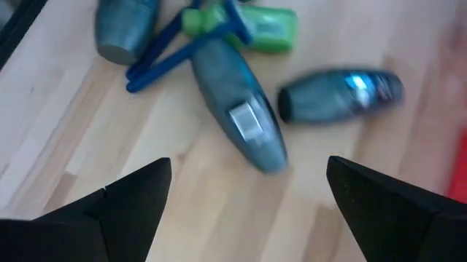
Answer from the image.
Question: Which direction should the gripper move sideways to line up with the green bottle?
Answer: Right.

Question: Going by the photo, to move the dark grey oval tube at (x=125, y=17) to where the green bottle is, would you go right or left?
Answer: Right.

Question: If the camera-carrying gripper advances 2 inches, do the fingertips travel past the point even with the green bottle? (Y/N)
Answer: N.

